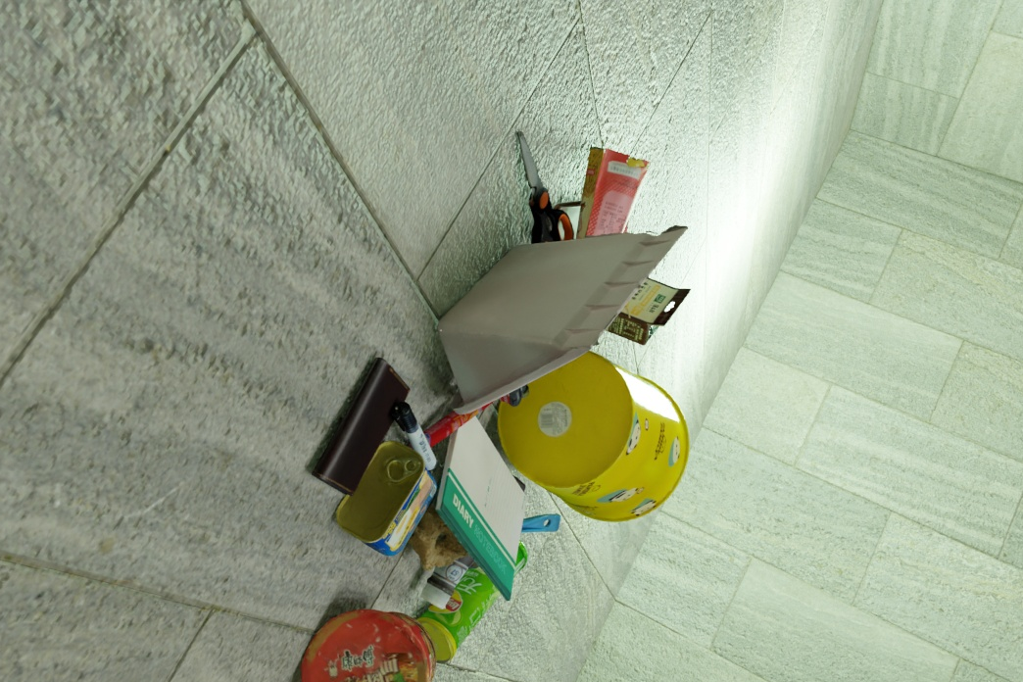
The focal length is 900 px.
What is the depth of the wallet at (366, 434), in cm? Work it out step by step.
Edges: (393, 368), (328, 485)
Actual size across the line of sight ≈ 12.6 cm
Apparent size = √((393 − 328)² + (485 − 368)²) = 134 px
Depth = focal length × actual size / apparent size = 900 × 12.6 / 134 = 84.6 cm
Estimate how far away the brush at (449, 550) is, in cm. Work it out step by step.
Edges: (419, 561), (560, 516)
Actual size across the line of sight ≈ 18.9 cm
Apparent size = √((560 − 419)² + (561 − 516)²) = 148 px
Depth = focal length × actual size / apparent size = 900 × 18.9 / 148 = 114.9 cm
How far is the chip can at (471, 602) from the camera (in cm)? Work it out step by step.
Edges: (523, 542), (435, 655)
Actual size across the line of sight ≈ 20.6 cm
Apparent size = √((523 − 435)² + (655 − 542)²) = 143 px
Depth = focal length × actual size / apparent size = 900 × 20.6 / 143 = 129.7 cm
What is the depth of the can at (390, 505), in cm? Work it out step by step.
Edges: (417, 452), (359, 540)
Actual size across the line of sight ≈ 10.8 cm
Apparent size = √((417 − 359)² + (540 − 452)²) = 105 px
Depth = focal length × actual size / apparent size = 900 × 10.8 / 105 = 92.6 cm
